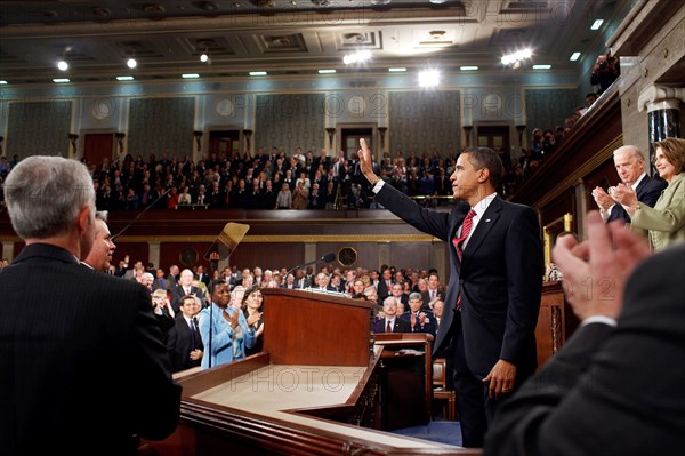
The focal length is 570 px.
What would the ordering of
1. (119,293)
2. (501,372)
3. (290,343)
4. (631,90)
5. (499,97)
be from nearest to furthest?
(119,293)
(501,372)
(290,343)
(631,90)
(499,97)

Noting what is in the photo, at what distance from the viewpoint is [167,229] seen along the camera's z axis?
14.7m

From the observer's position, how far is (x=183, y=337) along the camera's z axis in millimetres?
4910

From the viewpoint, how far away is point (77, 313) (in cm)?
126

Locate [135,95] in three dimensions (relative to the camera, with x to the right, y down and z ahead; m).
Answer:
(-6.94, -4.43, 19.11)

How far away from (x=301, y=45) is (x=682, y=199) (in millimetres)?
15200

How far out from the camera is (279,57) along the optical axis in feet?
58.0

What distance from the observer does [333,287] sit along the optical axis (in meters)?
10.5

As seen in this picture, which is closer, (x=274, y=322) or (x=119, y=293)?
(x=119, y=293)

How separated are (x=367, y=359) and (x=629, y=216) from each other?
6.09 ft

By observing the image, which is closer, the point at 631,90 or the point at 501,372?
the point at 501,372

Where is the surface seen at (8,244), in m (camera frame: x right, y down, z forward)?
(-8.62, 0.41, 14.73)

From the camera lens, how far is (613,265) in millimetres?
787

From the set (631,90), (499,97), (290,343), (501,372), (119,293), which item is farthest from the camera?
(499,97)

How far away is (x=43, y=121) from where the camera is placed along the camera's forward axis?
19.5 metres

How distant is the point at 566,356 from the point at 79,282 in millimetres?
1045

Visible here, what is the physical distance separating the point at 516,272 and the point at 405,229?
1210cm

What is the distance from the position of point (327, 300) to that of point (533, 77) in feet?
51.7

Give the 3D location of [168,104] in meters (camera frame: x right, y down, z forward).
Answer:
(-5.78, -4.09, 18.95)

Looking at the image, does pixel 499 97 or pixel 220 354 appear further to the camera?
pixel 499 97

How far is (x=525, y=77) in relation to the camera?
17562mm

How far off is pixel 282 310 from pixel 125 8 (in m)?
14.5

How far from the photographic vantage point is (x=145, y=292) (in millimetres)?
1326
